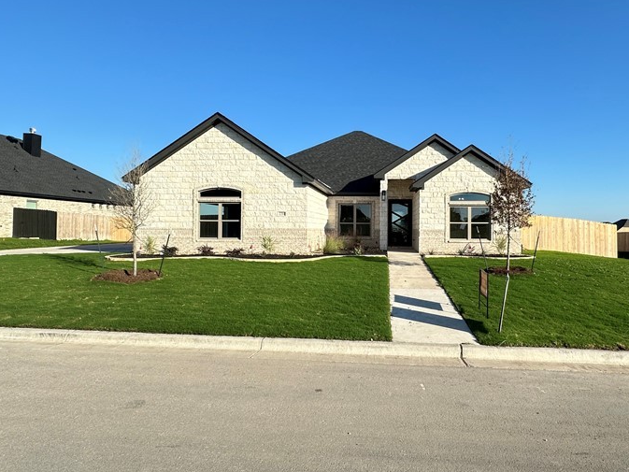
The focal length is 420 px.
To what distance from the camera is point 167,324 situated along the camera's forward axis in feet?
27.5

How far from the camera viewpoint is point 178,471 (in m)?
3.75

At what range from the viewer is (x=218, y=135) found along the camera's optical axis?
19580 millimetres

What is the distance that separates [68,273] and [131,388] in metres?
9.97

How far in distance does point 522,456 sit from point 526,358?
126 inches

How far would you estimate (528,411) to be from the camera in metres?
4.62

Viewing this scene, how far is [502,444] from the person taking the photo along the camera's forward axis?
3.94 metres

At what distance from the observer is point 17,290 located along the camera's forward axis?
38.0 feet

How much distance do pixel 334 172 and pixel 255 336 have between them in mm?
17574

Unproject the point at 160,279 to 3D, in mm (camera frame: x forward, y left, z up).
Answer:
(13009, 4448, -1259)

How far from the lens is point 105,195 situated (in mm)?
39827

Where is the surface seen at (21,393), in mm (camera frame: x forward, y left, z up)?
(5613, 3493, -1886)

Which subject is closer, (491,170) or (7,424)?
(7,424)

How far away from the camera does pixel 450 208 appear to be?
18424 mm

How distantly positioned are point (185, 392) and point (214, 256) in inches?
540

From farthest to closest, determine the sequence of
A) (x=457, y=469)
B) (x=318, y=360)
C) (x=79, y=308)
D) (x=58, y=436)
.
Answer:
1. (x=79, y=308)
2. (x=318, y=360)
3. (x=58, y=436)
4. (x=457, y=469)

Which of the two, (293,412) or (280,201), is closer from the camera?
(293,412)

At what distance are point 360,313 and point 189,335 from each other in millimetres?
3425

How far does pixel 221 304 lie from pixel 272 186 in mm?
10058

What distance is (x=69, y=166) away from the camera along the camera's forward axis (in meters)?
40.3

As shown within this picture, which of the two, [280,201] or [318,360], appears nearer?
[318,360]

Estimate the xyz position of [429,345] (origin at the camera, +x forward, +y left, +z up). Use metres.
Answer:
(7.09, -2.01, -1.88)

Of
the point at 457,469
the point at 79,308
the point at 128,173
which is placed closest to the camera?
the point at 457,469
